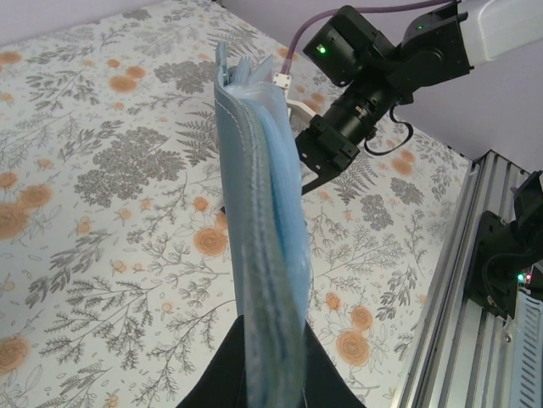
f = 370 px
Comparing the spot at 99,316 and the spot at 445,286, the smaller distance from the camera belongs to the spot at 99,316.
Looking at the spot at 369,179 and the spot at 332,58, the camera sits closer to the spot at 332,58.
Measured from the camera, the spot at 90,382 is 12 inches away.
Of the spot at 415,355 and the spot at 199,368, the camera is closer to the spot at 199,368.
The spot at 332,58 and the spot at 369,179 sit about 10 inches from each other.
